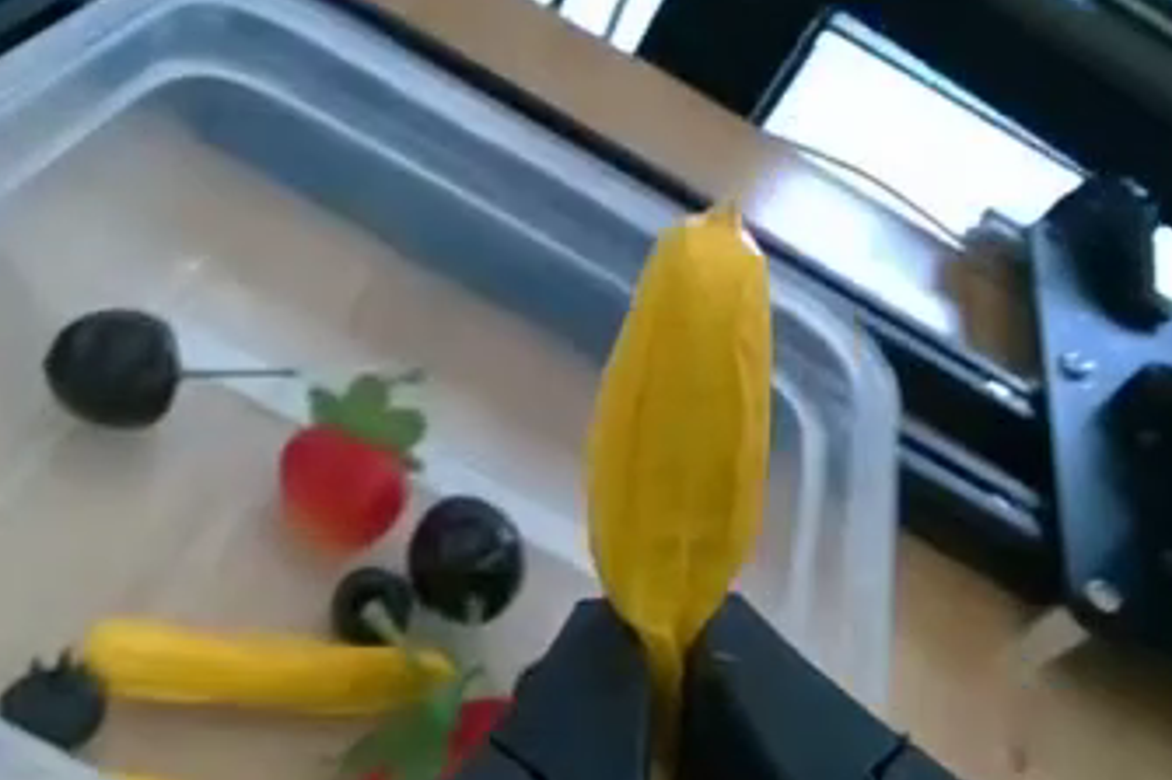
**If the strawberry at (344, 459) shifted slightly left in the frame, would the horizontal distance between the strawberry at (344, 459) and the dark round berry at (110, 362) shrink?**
yes

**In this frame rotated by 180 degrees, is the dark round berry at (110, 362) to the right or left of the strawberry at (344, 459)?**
right

